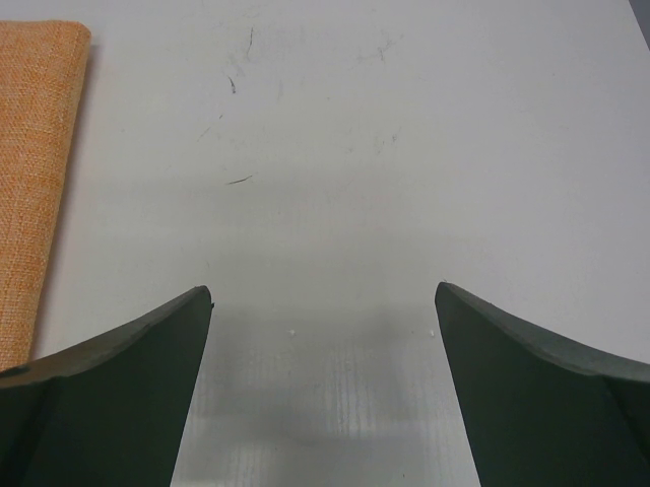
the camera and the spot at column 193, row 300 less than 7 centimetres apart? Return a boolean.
false
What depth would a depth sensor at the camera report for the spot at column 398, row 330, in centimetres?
The depth of the spot at column 398, row 330 is 19.7 centimetres.
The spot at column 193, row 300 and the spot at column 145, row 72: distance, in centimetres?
The vector from the spot at column 193, row 300 to the spot at column 145, row 72 has a length of 18.7 centimetres.
